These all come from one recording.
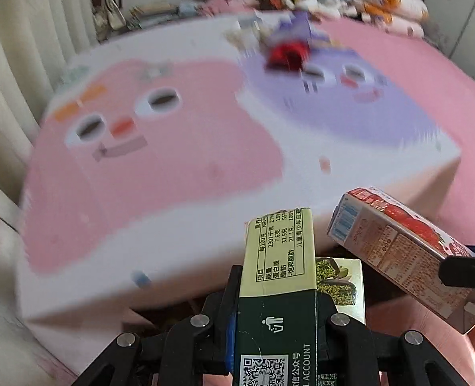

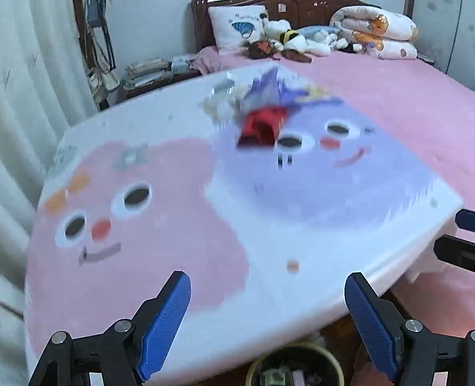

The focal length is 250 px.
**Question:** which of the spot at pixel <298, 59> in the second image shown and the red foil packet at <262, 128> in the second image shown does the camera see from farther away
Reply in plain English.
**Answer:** The farther one is the spot at pixel <298, 59> in the second image shown.

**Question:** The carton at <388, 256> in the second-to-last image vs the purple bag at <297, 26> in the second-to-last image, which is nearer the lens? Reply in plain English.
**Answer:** The carton, I think.

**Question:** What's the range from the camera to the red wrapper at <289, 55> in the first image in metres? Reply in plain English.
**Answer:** It's about 0.345 metres away.

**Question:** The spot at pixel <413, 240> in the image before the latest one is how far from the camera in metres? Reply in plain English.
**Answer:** 0.112 metres or so.

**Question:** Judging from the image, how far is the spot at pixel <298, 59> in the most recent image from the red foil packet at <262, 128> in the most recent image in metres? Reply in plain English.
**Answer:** The distance is about 1.041 metres.

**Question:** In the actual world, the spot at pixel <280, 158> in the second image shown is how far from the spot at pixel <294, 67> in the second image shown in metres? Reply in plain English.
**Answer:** Roughly 0.960 metres in a straight line.

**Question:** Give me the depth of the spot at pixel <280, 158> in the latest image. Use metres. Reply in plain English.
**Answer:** It's roughly 0.353 metres from the lens.

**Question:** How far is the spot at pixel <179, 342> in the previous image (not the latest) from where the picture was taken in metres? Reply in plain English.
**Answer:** Its depth is about 0.066 metres.

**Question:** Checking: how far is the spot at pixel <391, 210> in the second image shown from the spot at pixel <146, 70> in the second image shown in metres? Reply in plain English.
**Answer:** They're about 1.432 metres apart.

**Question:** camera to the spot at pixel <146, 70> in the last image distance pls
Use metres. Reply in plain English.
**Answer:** 1.245 metres from the camera.

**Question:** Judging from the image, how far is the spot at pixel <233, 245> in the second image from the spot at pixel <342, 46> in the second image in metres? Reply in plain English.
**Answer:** roughly 1.709 metres

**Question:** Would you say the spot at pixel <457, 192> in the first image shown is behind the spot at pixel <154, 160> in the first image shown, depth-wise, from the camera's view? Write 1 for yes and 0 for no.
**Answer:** 1

